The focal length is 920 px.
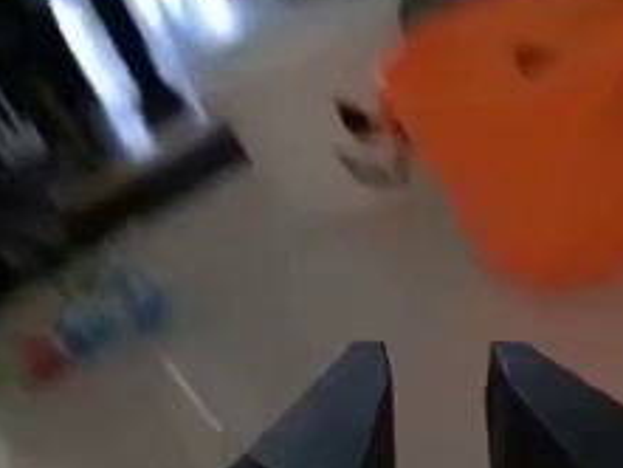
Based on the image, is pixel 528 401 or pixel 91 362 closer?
pixel 528 401

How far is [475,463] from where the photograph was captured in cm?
37.4

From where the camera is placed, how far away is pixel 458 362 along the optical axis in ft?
1.427

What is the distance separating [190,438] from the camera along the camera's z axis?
0.468 metres

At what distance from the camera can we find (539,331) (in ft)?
1.407

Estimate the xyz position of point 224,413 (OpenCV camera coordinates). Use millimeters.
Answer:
(-44, 92, 476)

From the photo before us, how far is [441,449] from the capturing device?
0.388 m

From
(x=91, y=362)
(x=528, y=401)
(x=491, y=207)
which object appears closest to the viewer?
(x=528, y=401)

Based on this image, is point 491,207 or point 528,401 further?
point 491,207

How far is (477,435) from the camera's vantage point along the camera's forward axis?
0.386 metres

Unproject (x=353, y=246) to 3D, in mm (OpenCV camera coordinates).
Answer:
(27, 8, 574)

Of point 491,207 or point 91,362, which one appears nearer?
point 491,207

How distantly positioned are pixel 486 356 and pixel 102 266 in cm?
35.9

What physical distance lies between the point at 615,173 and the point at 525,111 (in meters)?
0.060

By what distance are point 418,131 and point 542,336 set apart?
11.2 centimetres

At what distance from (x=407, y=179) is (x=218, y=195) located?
19.2cm

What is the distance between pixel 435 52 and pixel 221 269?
0.708ft

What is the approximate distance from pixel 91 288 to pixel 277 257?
0.145m

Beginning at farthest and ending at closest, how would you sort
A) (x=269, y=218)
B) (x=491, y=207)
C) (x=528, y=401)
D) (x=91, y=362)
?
1. (x=269, y=218)
2. (x=91, y=362)
3. (x=491, y=207)
4. (x=528, y=401)

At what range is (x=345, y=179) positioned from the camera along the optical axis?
0.587 m

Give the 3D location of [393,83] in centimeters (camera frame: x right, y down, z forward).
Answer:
(4.3, -7.8, 47.3)

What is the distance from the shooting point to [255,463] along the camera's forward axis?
0.074 m

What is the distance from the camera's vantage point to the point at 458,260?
1.679ft
